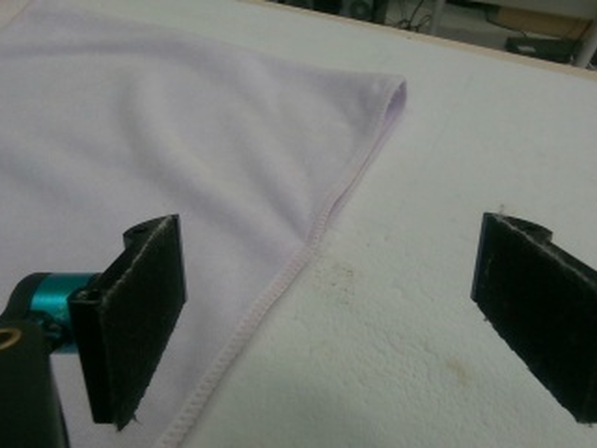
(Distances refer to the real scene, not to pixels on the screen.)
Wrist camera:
> What's the length of the vector from pixel (484, 364) to pixel (111, 374)?
About 13.9 cm apart.
> Which of pixel (258, 103) and pixel (111, 374) is at the front, depth-wise?
I'd say pixel (111, 374).
> Looking at this photo, what's the depth of pixel (45, 140)?
25.4 cm from the camera.
> How much greater is the camera distance to pixel (484, 364) than to pixel (172, 256)?
Roughly 6.2 cm farther from the camera.
> From the camera, how far is pixel (331, 56)?
Close to 35.3 cm.
> What's the camera's distance to pixel (107, 42)?
About 36.7 cm from the camera.
> What's the distance between pixel (107, 42) and pixel (258, 103)?
18.3 cm or so.
